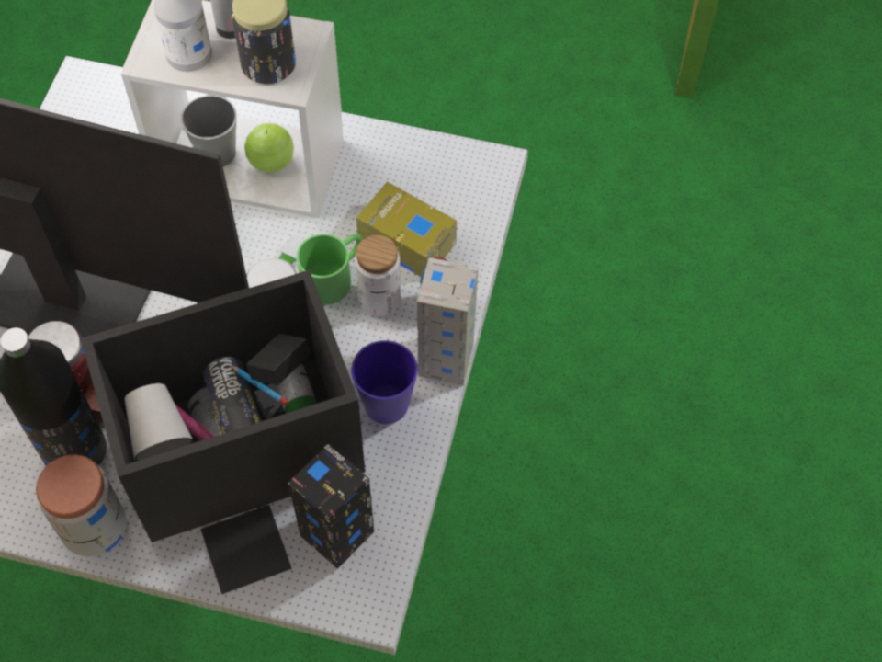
What's the distance to the cup at pixel (154, 422) from the camera position, in metres? Number only.
1.67

So how far away from us is the jar at pixel (81, 505) in this picture, in metres? Number only.
1.65

What's the depth to the surface at (585, 137), in metres? Number only.
3.20

Identify the one closer to the camera: the surface at (180, 521) or the surface at (258, 197).
surface at (180, 521)

What depth would a depth sensor at the camera report for the monitor at pixel (107, 222), in metres? Number only.
1.75

Please estimate how far the cup at pixel (154, 422) lies from the surface at (180, 521). (in metres) Number only.
0.16

How much distance separates the camera from the surface at (366, 113), in metres? Number only.
3.23

what is distance of the surface at (436, 188) to the camera
(in metres) Number only.
2.06

